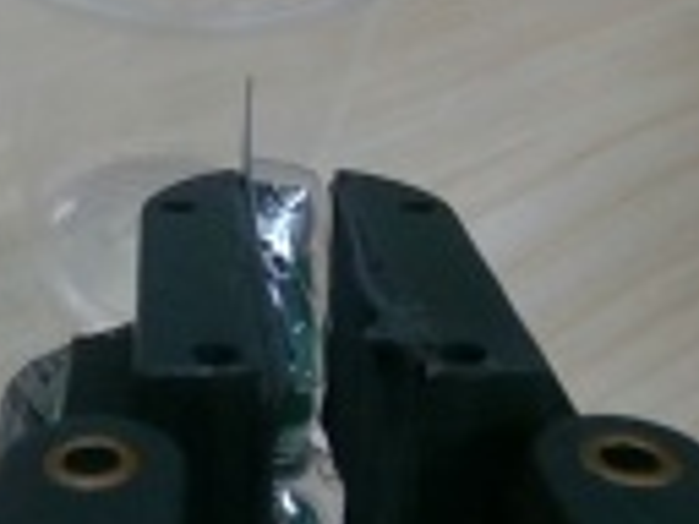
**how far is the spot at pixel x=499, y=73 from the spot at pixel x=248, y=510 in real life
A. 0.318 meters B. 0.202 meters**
B. 0.202 meters

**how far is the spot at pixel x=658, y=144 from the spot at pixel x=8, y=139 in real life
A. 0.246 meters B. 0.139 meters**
B. 0.139 meters

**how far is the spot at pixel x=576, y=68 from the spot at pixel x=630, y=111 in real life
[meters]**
0.016 meters.

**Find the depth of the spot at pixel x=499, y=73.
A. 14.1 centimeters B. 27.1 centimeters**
B. 27.1 centimeters

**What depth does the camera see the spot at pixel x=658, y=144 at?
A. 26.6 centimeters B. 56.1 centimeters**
A. 26.6 centimeters

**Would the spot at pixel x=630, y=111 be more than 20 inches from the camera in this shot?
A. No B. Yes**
A. No

